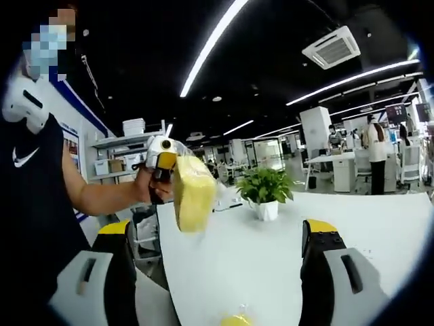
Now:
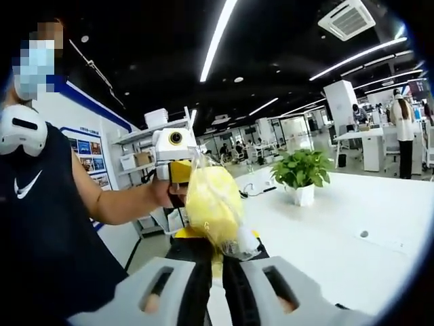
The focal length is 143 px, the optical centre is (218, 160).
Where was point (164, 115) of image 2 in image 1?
[141, 125]
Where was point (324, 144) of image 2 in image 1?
[296, 167]
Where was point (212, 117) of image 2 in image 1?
[187, 133]
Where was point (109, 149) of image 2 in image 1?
[85, 151]
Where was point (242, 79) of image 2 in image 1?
[220, 98]
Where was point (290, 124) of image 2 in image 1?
[263, 147]
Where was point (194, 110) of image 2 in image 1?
[171, 124]
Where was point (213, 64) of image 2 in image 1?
[195, 80]
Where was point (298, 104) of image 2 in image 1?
[273, 127]
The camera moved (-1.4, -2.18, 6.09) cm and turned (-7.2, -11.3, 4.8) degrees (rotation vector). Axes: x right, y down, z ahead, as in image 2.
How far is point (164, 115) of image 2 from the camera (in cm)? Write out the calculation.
In image 1: (141, 125)
Lens distortion: too large to triangulate
Depth by eye: about 234.4 cm
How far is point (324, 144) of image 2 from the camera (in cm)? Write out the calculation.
In image 1: (296, 167)
Lens distortion: too large to triangulate
Depth by eye: about 434.8 cm
